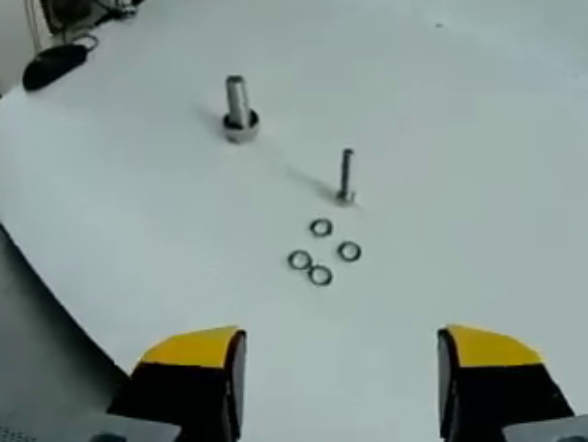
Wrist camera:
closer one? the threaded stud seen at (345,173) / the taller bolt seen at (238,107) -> threaded stud
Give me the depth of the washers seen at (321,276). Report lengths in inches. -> 11.5
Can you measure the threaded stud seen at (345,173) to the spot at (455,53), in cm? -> 29.6
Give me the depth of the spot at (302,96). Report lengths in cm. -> 40.9
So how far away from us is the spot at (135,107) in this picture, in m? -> 0.413
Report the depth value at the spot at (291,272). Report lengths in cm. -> 29.5
